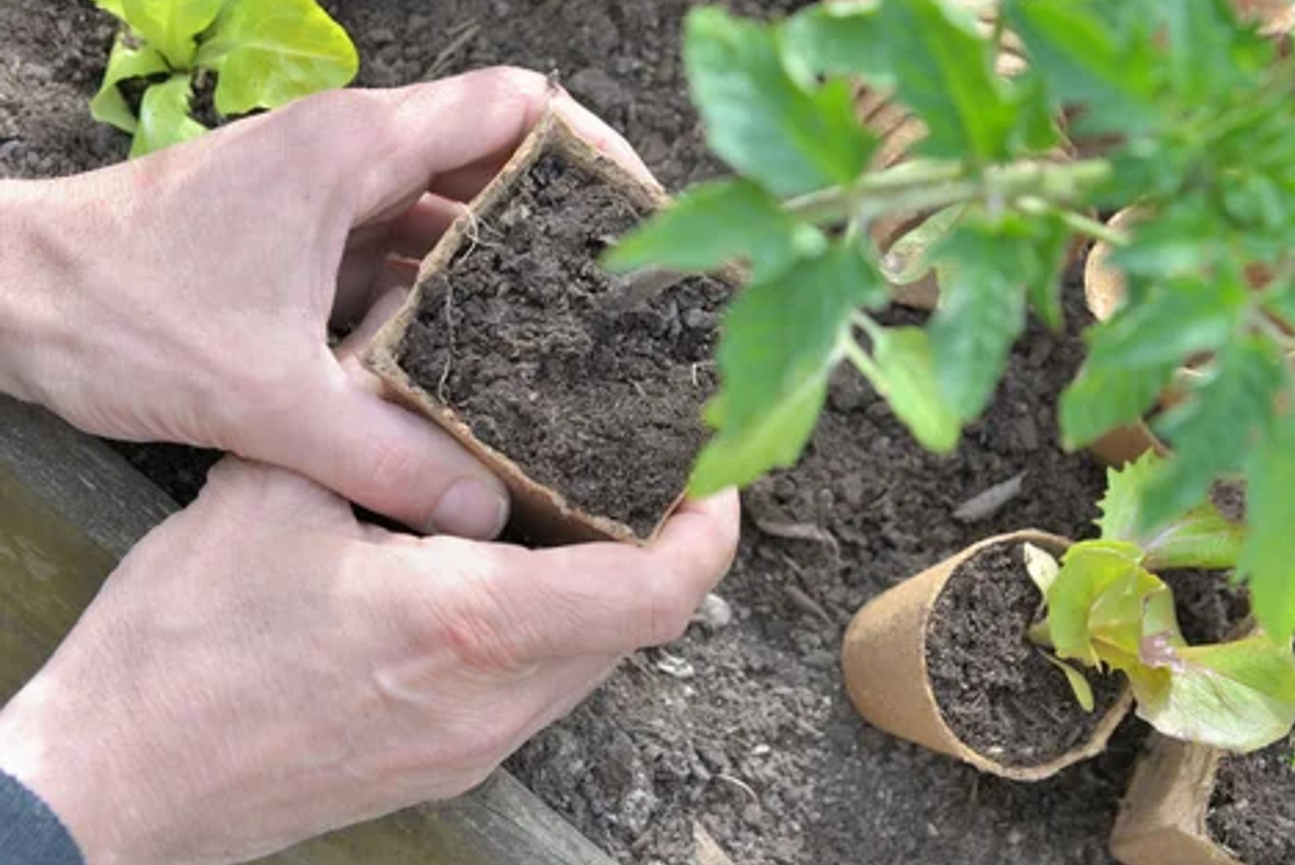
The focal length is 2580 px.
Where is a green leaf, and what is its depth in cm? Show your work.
Location: (782, 363)
Opposite edges: (702, 496), (849, 241)
Span in pixels = sqrt((849 - 702)**2 + (496 - 241)**2) = 294 px
Physical span ~ 4.4 cm
Depth = focal length * physical span / span in pixels = 2580 * 4.4 / 294 = 38.6 cm
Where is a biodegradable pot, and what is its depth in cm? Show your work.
Location: (410, 393)
Opposite edges: (514, 526), (548, 111)
Span in pixels = sqrt((548 - 514)**2 + (526 - 111)**2) = 416 px
Physical span ~ 9.0 cm
Depth = focal length * physical span / span in pixels = 2580 * 9.0 / 416 = 55.8 cm
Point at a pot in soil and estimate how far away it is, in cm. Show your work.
Location: (559, 346)
Opposite edges: (509, 164), (614, 540)
Span in pixels = sqrt((614 - 509)**2 + (540 - 164)**2) = 390 px
Physical span ~ 8.4 cm
Depth = focal length * physical span / span in pixels = 2580 * 8.4 / 390 = 55.6 cm
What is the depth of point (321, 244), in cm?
54.5
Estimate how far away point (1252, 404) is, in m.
0.397
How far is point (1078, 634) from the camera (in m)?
0.588
